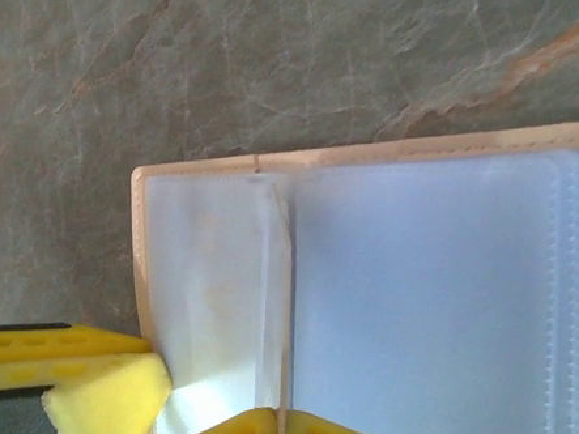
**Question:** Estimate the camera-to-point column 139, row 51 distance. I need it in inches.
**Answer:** ~7.7 inches.

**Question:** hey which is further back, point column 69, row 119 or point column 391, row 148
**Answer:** Point column 69, row 119.

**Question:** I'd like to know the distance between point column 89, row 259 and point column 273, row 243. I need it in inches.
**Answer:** ~4.6 inches.

